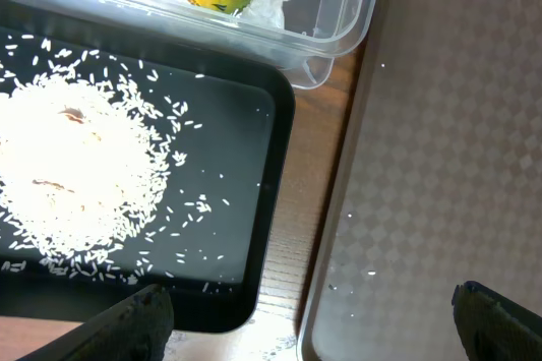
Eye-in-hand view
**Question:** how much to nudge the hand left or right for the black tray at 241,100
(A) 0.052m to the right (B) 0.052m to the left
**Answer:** B

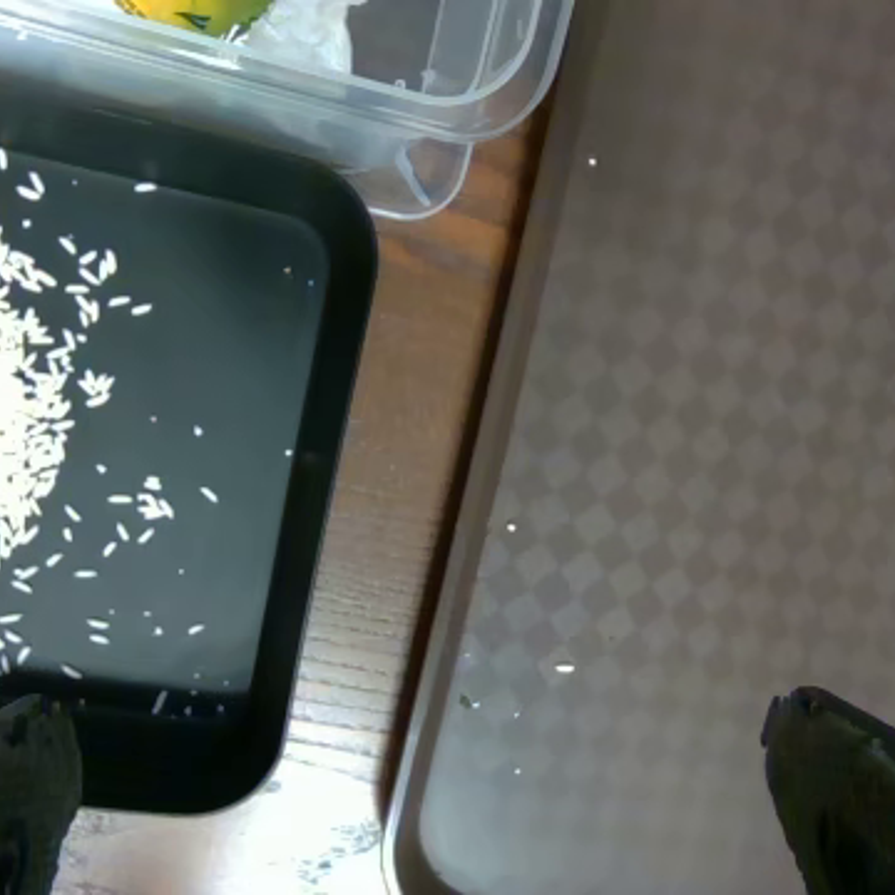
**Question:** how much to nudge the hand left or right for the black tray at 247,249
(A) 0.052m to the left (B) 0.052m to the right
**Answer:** A

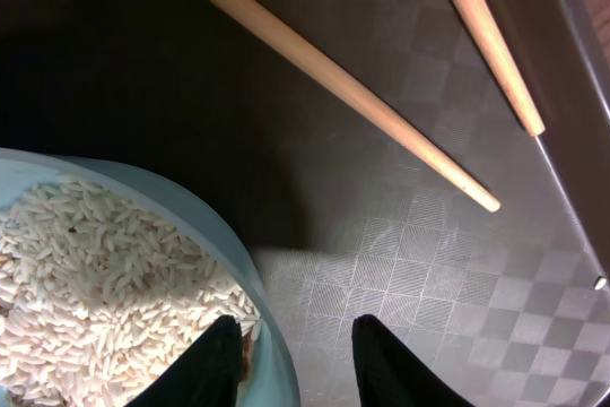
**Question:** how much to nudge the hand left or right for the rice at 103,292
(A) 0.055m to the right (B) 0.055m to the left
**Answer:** B

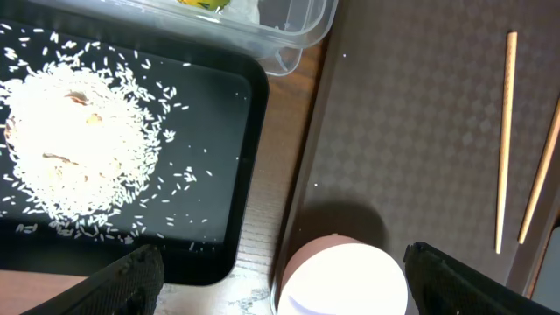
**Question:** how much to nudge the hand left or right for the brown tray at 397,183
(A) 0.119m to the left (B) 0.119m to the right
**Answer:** B

